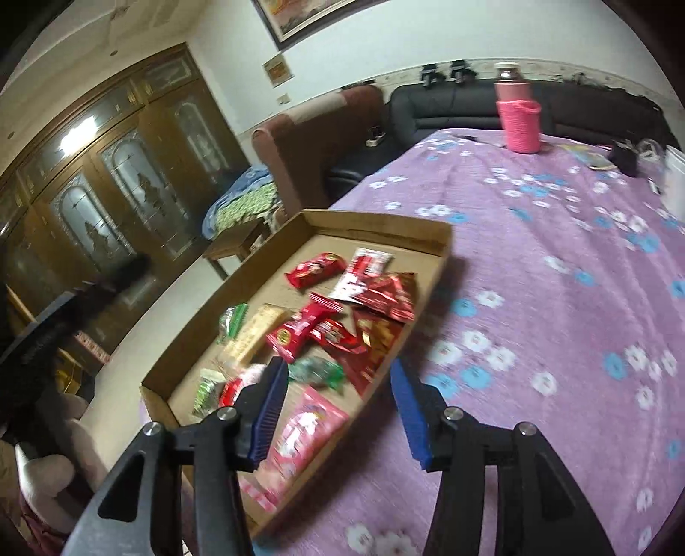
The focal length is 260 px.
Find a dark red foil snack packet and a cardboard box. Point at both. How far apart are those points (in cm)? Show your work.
Dark red foil snack packet: at (326, 265), depth ~ 27.6 cm
Cardboard box: at (417, 244), depth ~ 26.1 cm
Gap in the image plane ~ 9.6 cm
Depth gap = 27.6 - 26.1 = 1.5 cm
Total distance = sqrt(gap in the image plane**2 + depth gap**2) = sqrt(9.6**2 + 1.5**2) = 9.7 cm
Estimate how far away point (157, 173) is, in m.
2.158
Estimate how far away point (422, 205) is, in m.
0.330
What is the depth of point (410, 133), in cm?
131.0
